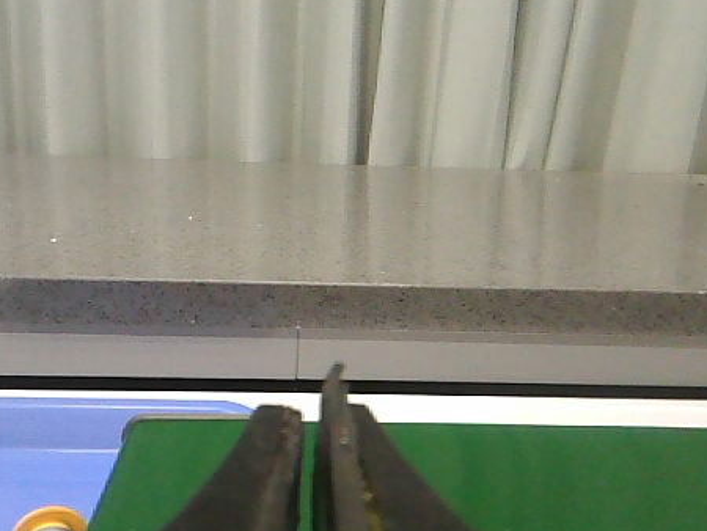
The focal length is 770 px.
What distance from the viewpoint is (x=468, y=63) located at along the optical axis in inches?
46.31

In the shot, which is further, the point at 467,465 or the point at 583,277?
the point at 583,277

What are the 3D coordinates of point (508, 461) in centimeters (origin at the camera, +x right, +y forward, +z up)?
(8.2, 41.2, -10.4)

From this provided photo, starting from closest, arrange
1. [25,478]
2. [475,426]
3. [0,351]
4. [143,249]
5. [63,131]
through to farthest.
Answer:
[475,426], [25,478], [0,351], [143,249], [63,131]

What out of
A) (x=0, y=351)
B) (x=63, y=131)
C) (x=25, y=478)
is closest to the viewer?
(x=25, y=478)

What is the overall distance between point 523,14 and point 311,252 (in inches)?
26.20

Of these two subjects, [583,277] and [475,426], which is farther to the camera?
[583,277]

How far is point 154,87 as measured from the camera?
114.8cm

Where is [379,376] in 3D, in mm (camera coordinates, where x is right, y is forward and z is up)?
(21, 640, -92)

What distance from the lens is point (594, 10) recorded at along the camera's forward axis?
1154 mm

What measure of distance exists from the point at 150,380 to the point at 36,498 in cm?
17.3

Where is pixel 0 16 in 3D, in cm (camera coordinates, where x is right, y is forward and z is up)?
(-52.9, 114.5, 37.4)

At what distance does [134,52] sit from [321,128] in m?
0.302

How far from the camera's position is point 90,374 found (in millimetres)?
626

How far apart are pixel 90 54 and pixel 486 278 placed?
800 millimetres

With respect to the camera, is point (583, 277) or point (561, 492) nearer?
point (561, 492)

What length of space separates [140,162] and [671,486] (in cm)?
92.8

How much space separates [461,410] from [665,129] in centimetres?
81.2

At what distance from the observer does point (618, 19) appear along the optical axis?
1195mm

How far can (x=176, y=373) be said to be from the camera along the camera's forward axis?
63.1 cm

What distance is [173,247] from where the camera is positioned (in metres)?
0.692

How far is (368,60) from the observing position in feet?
3.883

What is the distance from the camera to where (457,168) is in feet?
3.977
